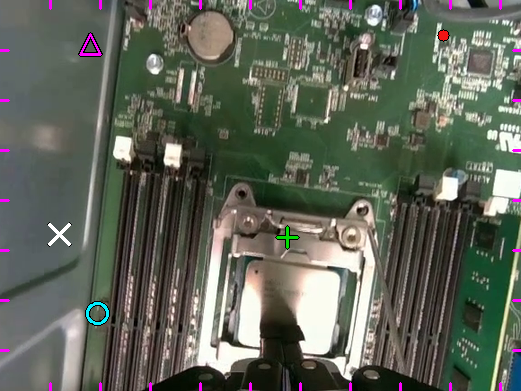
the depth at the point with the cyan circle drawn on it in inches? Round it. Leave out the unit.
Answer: 6
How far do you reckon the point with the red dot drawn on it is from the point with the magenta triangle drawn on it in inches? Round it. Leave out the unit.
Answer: 6
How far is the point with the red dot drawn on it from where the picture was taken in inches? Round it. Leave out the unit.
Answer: 6
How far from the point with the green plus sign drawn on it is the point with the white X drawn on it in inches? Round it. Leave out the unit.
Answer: 4
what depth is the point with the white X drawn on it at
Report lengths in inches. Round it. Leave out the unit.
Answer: 5
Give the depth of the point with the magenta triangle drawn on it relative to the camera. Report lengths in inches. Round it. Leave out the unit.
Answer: 5
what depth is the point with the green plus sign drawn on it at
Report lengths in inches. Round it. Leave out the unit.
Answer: 6
